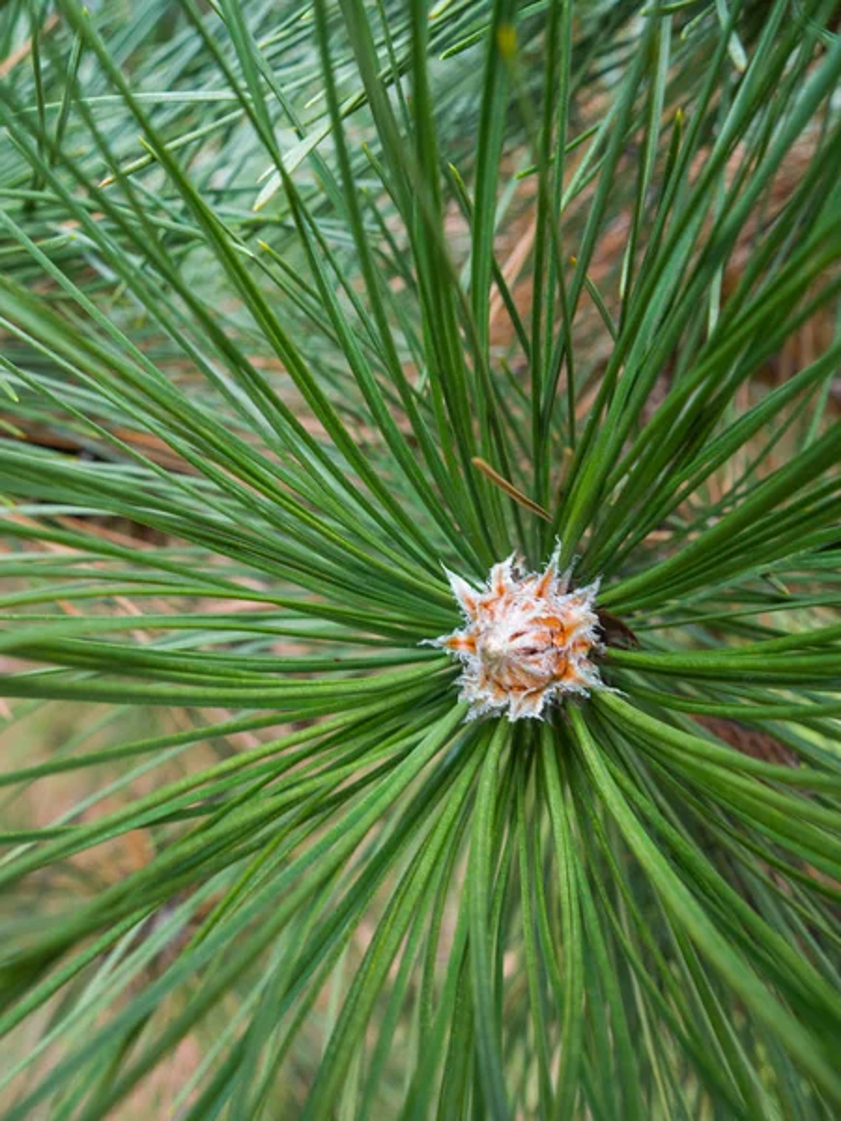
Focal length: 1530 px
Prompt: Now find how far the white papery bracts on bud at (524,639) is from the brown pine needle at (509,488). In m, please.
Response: 0.018

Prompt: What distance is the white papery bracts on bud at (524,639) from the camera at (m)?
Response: 0.166

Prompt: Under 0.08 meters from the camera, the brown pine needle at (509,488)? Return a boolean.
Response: False

